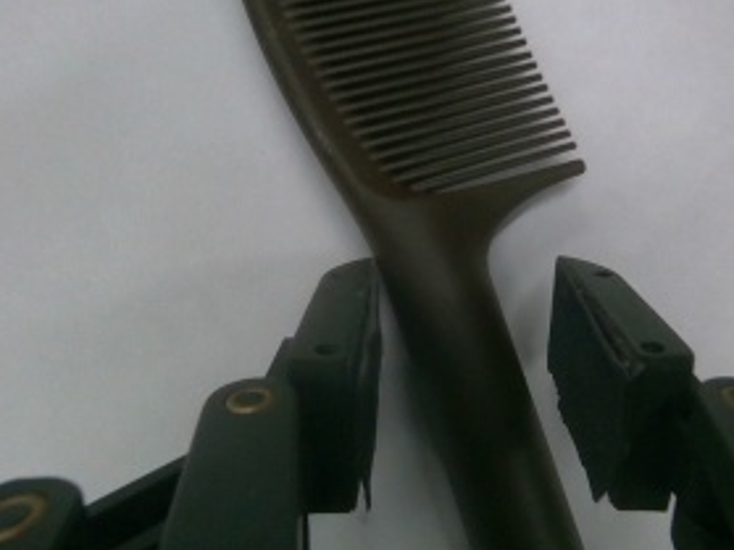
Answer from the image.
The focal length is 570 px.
how far away is the spot at pixel 211,193 from the camera in this shot
A) 0.251 meters B) 0.544 meters C) 0.116 meters
Answer:
C)
Is it the spot at pixel 674,246 or the spot at pixel 614,346 that's closer to the camera?
A) the spot at pixel 674,246 B) the spot at pixel 614,346
Answer:
B)
The spot at pixel 706,438 vs the spot at pixel 501,114, which is nearer the lens?
A) the spot at pixel 501,114 B) the spot at pixel 706,438
Answer:
B)
How far away does the spot at pixel 290,148 sit from the point where this was shot?
A) 0.055 meters B) 0.117 meters
Answer:
B)
the depth at the spot at pixel 35,267?
A) 0.054 meters B) 0.113 meters
Answer:
B)
distance from the spot at pixel 211,193 to the spot at pixel 614,346?
A) 0.050 meters B) 0.080 meters
Answer:
B)
